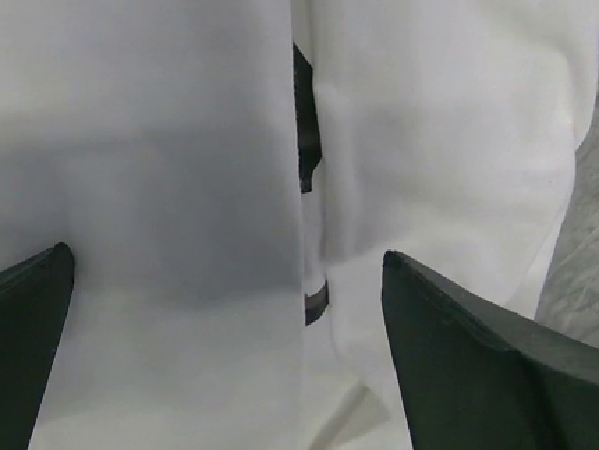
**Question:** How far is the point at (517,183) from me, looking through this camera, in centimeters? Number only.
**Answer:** 21.8

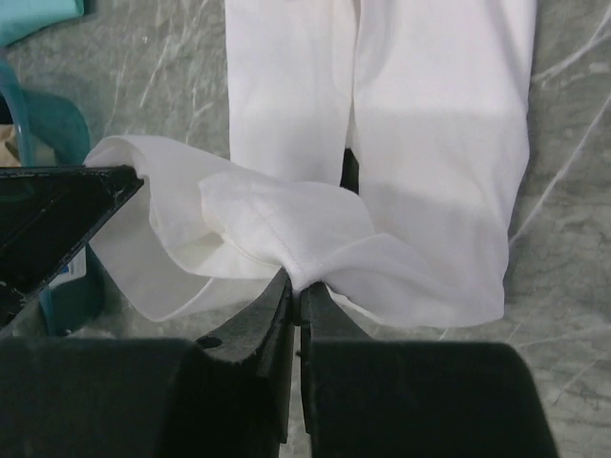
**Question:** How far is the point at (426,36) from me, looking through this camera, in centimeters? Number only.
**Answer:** 23.5

